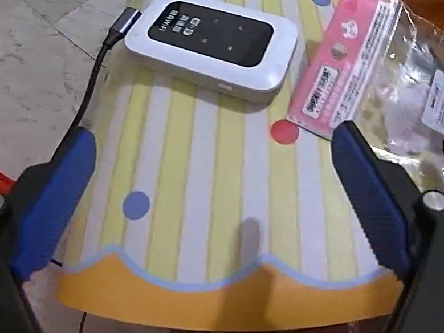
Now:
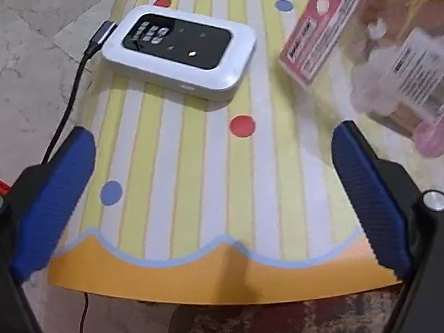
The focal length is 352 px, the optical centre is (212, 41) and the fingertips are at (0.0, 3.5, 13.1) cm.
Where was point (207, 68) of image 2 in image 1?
[247, 65]
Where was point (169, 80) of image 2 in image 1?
[203, 77]
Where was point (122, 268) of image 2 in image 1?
[150, 292]
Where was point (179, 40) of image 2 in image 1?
[213, 32]
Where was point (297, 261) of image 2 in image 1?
[343, 280]
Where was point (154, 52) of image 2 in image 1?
[185, 45]
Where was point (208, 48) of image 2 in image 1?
[247, 42]
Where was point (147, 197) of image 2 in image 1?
[179, 209]
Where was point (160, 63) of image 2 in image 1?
[192, 57]
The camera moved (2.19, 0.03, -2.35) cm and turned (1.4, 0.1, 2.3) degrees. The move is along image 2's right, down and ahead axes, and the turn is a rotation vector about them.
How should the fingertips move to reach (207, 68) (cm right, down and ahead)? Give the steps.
In image 1: (247, 65)
Lens distortion: small
With the camera's turn undone = (247, 65) rotated by (-1.4, -0.1, -2.3) degrees = (248, 72)
Parallax in x = 248 - 207 = 41 px
Pixels from centre = 248 - 212 = 36 px
Depth = (focal length × move right - pixels from centre × move ahead) / parallax = (352 × 2.19 - 36 × (-2.35)) / 41 = (770.88 - (-84.6)) / 41 = 855.48 / 41 = 20.9 cm
Right of the camera = (x - centre x) × depth / focal length = (207 - 212) × 20.9 / 352 = -0.3 cm
Down from the camera = (y - centre y) × depth / focal length = (68 - 41) × 20.9 / 352 = 1.6 cm
From the fingertips = (right, down, depth) - fingertips = (-0.3, 1.6, 20.9) - (0.0, 3.5, 13.1) = (-0.3, -1.9, 7.8) cm
Between the fingers? no
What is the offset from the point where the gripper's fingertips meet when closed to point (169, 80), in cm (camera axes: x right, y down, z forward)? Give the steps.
In image 1: (203, 77)
Lens distortion: small
With the camera's turn undone = (203, 77) rotated by (-1.4, -0.1, -2.3) degrees = (204, 86)
Parallax in x = 204 - 169 = 35 px
Pixels from centre = 204 - 212 = -8 px
Depth = (focal length × move right - pixels from centre × move ahead) / parallax = (352 × 2.19 - (-8) × (-2.35)) / 35 = (770.88 - 18.8) / 35 = 752.08 / 35 = 21.5 cm
Right of the camera = (x - centre x) × depth / focal length = (169 - 212) × 21.5 / 352 = -2.6 cm
Down from the camera = (y - centre y) × depth / focal length = (80 - 41) × 21.5 / 352 = 2.4 cm
From the fingertips = (right, down, depth) - fingertips = (-2.6, 2.4, 21.5) - (0.0, 3.5, 13.1) = (-2.6, -1.1, 8.4) cm
Between the fingers? no
